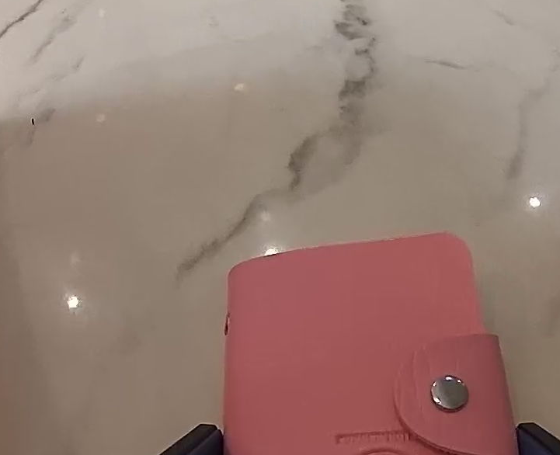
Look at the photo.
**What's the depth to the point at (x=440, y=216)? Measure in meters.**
I'd say 0.202 meters.

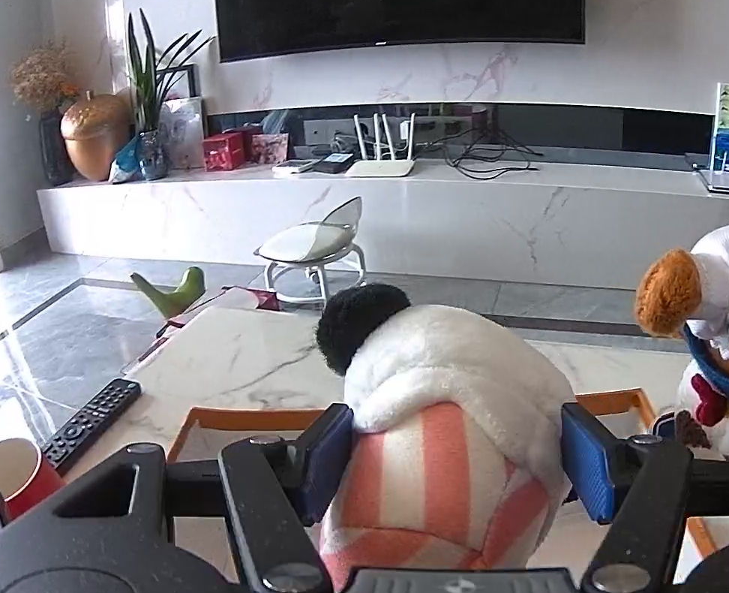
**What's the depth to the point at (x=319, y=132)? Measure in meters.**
I'd say 1.882 meters.

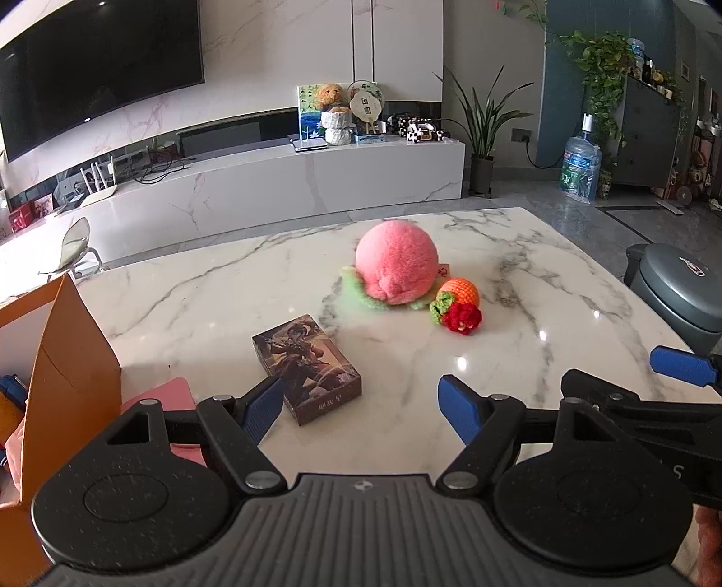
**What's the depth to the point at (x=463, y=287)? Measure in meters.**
I'd say 0.300 meters.

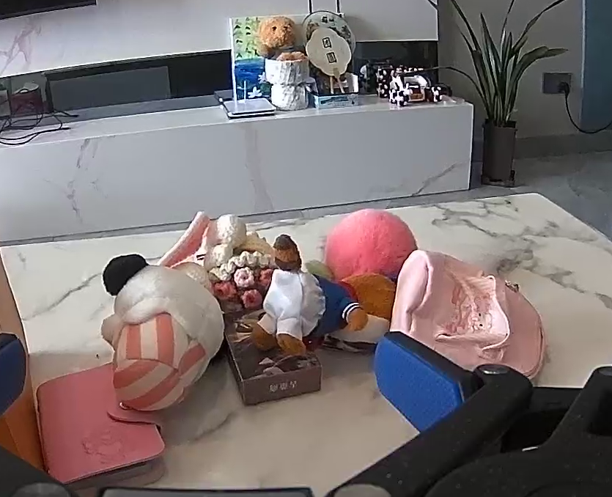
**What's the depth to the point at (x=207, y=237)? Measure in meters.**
I'd say 0.449 meters.

